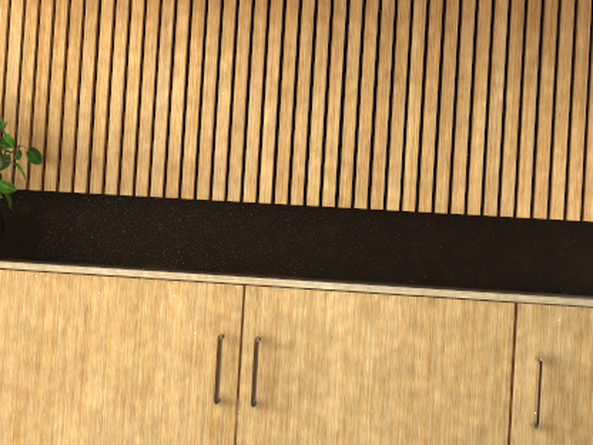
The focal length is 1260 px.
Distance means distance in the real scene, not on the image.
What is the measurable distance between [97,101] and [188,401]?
66.2 inches

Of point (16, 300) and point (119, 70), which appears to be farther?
point (119, 70)

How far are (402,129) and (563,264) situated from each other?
3.53 ft

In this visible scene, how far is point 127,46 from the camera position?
6541 mm

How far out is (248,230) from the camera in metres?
6.64

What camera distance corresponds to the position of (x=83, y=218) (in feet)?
21.9

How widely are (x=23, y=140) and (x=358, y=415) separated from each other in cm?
225

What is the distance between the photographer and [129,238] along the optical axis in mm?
6659

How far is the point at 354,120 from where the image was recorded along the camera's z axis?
643 centimetres

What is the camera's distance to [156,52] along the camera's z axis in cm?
649

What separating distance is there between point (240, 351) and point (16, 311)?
1.07m

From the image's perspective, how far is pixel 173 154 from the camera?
6460 mm

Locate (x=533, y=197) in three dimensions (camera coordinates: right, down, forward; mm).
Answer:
(1173, -125, 6424)

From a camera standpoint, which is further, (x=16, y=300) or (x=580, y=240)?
(x=580, y=240)

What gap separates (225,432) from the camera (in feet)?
19.0

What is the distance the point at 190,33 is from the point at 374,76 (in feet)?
3.26

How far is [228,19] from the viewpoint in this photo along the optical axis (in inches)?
255

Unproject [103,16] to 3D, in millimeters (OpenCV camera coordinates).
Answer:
(-1002, -1070, 6493)

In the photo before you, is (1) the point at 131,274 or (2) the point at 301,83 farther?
(2) the point at 301,83

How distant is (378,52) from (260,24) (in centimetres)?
64

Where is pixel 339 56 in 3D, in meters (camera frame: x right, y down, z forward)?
(0.22, -0.84, 6.44)
